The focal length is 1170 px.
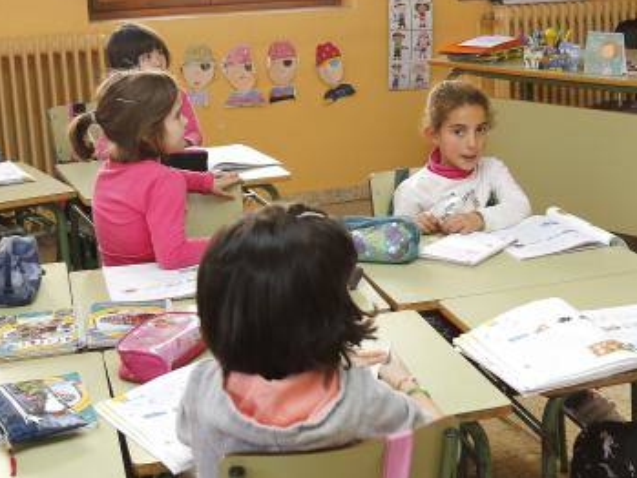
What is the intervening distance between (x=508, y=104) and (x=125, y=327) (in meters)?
3.00

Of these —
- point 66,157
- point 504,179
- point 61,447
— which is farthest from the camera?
point 66,157

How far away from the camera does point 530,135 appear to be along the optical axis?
194 inches

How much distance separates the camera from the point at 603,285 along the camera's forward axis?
2514 millimetres

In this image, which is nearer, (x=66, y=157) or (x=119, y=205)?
(x=119, y=205)

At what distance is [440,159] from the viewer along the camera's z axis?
10.8 feet

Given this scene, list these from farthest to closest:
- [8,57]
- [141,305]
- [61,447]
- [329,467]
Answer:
[8,57]
[141,305]
[61,447]
[329,467]

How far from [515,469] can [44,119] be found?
3122 millimetres

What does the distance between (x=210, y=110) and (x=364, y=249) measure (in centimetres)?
304

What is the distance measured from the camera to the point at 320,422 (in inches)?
64.2

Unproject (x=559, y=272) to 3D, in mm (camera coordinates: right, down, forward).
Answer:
(550, 78, 2634)

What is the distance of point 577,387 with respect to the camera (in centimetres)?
202

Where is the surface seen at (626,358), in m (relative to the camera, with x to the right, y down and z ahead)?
(0.55, 0.21, 2.05)

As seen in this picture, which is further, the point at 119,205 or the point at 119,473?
the point at 119,205

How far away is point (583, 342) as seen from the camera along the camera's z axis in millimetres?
2152

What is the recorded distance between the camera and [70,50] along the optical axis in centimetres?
535

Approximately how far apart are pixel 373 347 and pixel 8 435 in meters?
0.65

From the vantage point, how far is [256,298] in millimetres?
1611

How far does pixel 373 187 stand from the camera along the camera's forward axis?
10.7 feet

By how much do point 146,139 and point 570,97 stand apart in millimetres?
3813

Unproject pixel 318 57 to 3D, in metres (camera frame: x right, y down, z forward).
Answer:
(0.00, -0.90, 5.80)

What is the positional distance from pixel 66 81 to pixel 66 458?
3.76 m

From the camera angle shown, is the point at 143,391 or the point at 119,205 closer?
the point at 143,391
